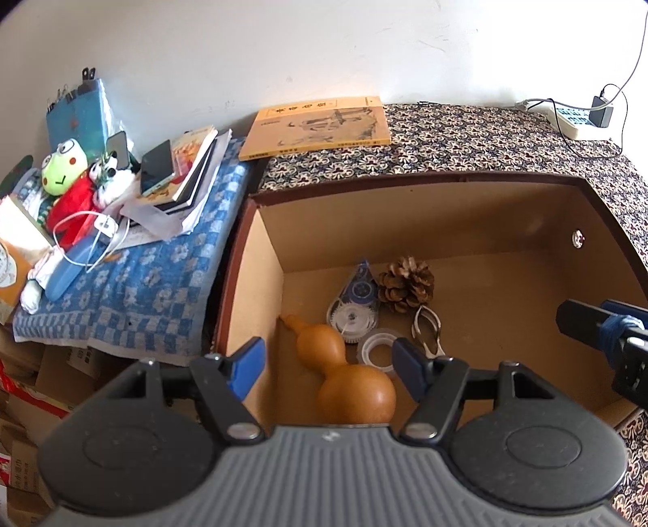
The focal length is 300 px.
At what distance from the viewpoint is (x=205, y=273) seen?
1.122 ft

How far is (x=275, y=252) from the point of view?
0.917 feet

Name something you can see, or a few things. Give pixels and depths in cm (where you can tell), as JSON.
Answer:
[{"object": "metal clip", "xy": [427, 328], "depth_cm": 24.6}, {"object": "orange gourd", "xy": [348, 381], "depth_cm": 18.6}, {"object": "yellow book", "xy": [320, 126], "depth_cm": 47.2}, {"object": "clear tape ring", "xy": [379, 351]}, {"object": "correction-tape dispenser", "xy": [357, 302], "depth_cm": 26.8}, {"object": "pine cone", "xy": [406, 284], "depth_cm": 24.9}]

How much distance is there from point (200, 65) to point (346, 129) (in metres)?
0.337

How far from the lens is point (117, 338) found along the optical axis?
305 millimetres

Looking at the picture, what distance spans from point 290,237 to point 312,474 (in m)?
0.229

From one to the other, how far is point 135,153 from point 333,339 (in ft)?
2.192

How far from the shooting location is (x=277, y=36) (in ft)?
1.391

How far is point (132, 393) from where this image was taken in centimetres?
7.2

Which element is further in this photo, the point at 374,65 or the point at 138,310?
the point at 374,65

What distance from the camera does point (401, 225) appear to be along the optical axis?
0.842 ft

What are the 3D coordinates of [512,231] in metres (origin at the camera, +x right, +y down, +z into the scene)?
(0.179, -0.038, 0.262)

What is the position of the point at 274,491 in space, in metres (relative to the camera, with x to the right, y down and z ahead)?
(-0.011, 0.040, 0.043)

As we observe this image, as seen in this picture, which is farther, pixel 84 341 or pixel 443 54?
pixel 443 54

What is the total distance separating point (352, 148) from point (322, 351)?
0.334m

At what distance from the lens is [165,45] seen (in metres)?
0.405

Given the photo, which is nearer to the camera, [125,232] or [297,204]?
[297,204]

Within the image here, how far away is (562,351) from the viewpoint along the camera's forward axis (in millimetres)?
215
